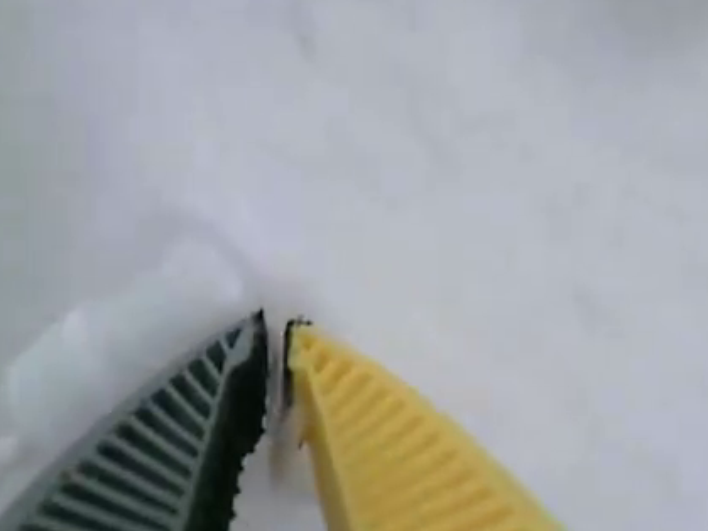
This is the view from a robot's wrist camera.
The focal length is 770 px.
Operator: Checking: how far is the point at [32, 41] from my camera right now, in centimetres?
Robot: 12.3 centimetres.
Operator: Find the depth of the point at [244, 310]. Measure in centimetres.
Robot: 13.1 centimetres.
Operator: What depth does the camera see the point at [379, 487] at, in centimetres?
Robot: 9.7 centimetres.
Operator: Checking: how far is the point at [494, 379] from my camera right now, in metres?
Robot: 0.129 metres.
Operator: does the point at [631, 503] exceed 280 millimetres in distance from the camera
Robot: No.
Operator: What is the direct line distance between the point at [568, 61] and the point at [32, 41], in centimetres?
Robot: 8.5 centimetres.
